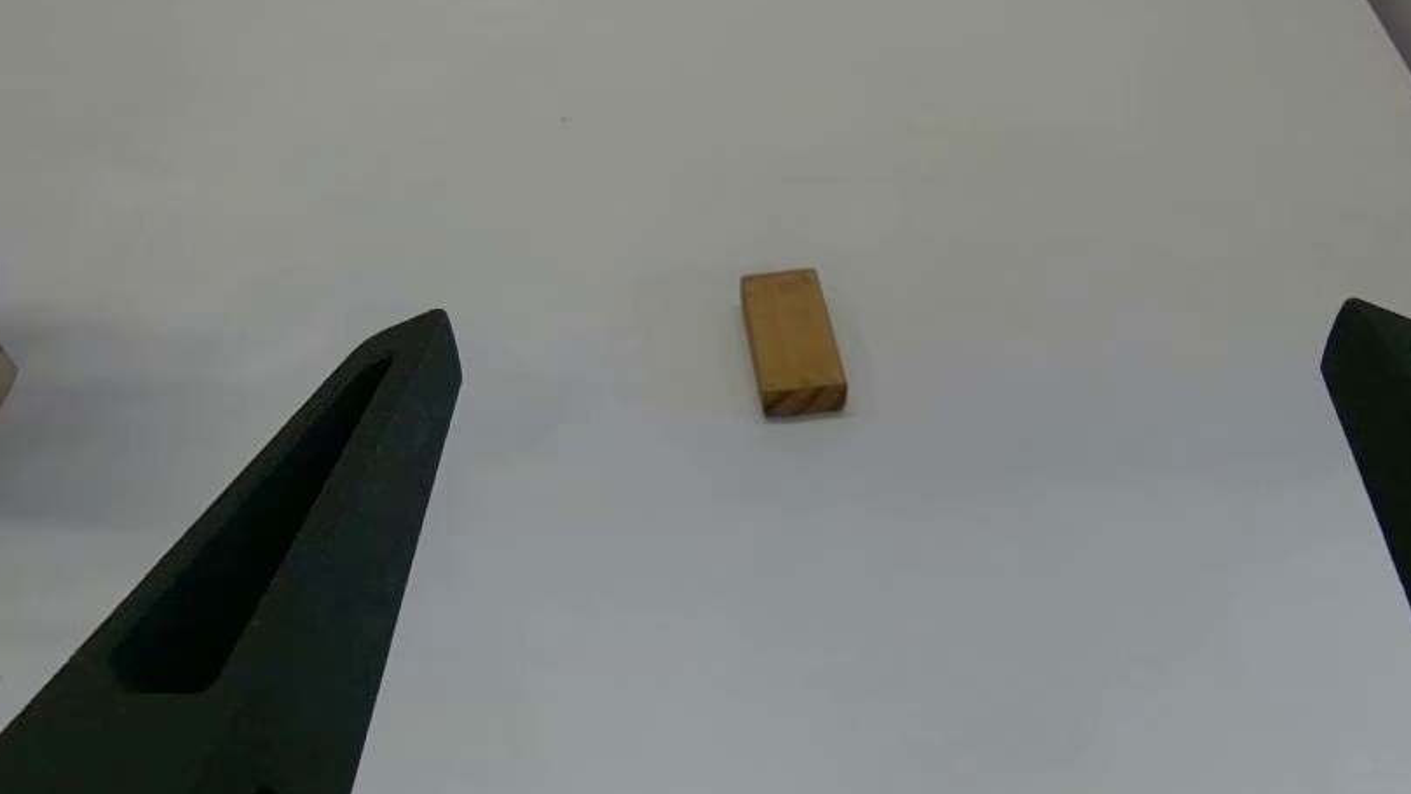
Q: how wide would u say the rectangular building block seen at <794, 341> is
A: ~3.0 centimeters.
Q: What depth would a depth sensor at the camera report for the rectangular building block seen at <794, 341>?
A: ~39.9 centimeters.
